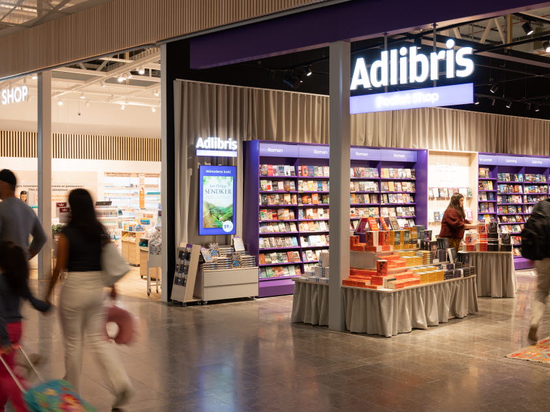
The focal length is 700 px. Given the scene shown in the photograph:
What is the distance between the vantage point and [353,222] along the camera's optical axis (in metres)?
11.7

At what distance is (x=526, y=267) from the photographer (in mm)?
14107

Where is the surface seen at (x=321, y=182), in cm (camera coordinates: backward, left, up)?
(-1138, -76, 39)

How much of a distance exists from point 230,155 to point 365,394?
5.92 metres

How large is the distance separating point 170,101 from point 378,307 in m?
4.63

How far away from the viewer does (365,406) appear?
4.78m

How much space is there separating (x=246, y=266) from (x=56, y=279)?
19.2ft

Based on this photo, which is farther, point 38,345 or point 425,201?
point 425,201

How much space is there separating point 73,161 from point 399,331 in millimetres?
13874

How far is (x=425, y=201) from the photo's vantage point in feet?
41.4

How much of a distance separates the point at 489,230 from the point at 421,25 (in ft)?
13.4

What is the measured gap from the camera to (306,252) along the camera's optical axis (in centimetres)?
1113

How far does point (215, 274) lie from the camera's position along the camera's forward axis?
9737 mm

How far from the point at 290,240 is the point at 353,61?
4050 millimetres

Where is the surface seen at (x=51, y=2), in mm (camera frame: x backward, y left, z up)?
(-11561, 3511, 3227)

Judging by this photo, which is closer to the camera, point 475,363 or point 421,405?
point 421,405

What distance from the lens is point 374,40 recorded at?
11655 millimetres

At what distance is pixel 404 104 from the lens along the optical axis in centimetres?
702

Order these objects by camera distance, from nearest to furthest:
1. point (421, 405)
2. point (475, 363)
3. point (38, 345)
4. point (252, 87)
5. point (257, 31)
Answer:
point (421, 405)
point (475, 363)
point (38, 345)
point (257, 31)
point (252, 87)

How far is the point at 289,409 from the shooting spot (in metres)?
4.77

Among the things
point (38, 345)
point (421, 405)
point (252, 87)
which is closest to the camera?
point (421, 405)

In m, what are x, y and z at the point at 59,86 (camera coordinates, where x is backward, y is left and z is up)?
(-18.14, 5.31, 2.98)

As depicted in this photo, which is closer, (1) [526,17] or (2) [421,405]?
(2) [421,405]
